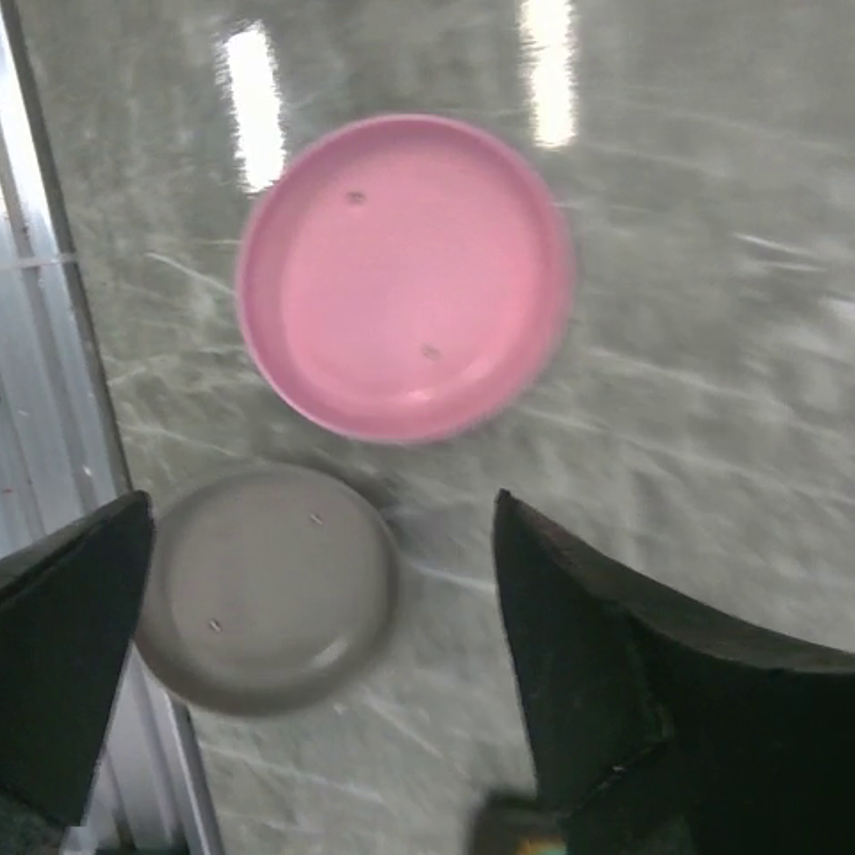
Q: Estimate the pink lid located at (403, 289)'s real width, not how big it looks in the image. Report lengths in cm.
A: 11.3
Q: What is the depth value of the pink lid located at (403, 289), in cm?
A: 26.1
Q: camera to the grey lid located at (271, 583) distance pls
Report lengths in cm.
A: 31.1
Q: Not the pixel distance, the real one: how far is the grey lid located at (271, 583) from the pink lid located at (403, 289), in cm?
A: 14.1
